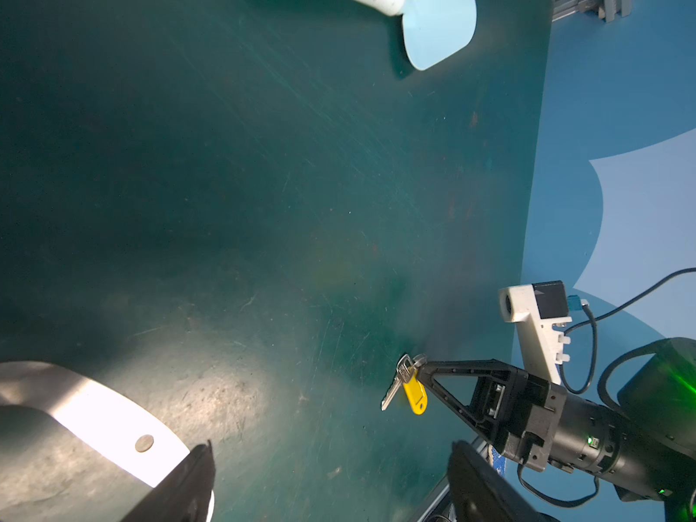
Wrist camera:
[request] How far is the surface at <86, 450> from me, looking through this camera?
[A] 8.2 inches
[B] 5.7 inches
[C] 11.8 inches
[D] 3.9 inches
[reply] D
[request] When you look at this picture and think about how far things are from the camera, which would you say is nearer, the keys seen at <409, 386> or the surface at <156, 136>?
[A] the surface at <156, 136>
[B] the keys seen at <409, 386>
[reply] A
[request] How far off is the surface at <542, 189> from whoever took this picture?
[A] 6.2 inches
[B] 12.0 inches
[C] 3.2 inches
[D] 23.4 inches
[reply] D
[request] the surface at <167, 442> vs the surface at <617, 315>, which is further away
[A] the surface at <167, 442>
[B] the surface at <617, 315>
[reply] B
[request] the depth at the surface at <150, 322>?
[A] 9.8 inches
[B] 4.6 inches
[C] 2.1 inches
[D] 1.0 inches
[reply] B
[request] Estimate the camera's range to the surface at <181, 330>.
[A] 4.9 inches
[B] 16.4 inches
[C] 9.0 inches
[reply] A
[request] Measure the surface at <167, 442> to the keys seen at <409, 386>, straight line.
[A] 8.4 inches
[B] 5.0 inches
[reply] A
